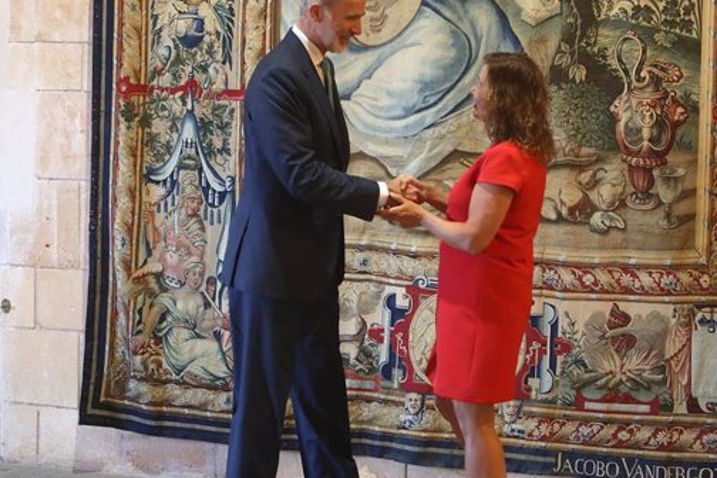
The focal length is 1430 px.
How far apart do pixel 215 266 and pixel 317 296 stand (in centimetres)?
117

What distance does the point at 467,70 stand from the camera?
5306 millimetres

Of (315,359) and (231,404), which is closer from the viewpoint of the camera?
(315,359)

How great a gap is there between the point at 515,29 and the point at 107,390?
85.0 inches

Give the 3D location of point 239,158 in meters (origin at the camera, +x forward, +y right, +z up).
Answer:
(5.58, -0.46, 0.31)

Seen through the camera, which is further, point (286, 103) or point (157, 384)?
point (157, 384)

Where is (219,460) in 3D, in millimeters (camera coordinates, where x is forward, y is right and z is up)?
(5675, -551, -879)

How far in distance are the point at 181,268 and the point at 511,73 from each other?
189 centimetres

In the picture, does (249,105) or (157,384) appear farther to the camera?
(157,384)

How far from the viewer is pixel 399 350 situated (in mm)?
5428

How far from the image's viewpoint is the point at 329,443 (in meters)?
4.75

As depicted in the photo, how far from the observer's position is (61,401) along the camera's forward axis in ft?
19.2

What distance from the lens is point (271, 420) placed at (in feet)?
14.9

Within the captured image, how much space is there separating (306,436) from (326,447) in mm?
78

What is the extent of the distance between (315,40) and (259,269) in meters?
0.76

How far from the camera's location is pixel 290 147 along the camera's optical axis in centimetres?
438

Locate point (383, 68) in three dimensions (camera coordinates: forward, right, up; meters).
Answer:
(5.40, 0.09, 0.64)

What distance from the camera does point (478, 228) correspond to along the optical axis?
4.26 metres

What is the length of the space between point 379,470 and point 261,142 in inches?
63.8

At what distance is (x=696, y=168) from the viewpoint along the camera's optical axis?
511cm

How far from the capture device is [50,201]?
582cm
